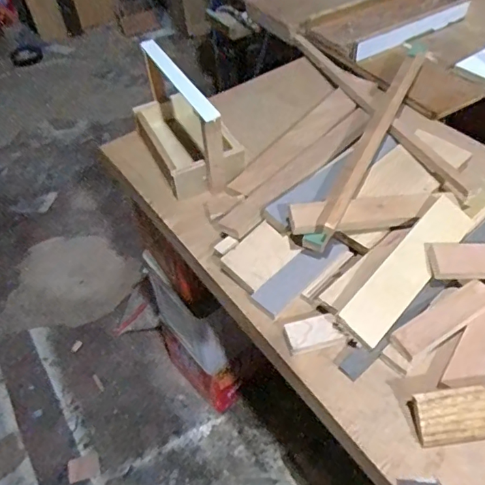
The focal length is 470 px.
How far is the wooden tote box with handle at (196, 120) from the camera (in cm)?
76.5
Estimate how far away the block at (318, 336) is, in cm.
58.5
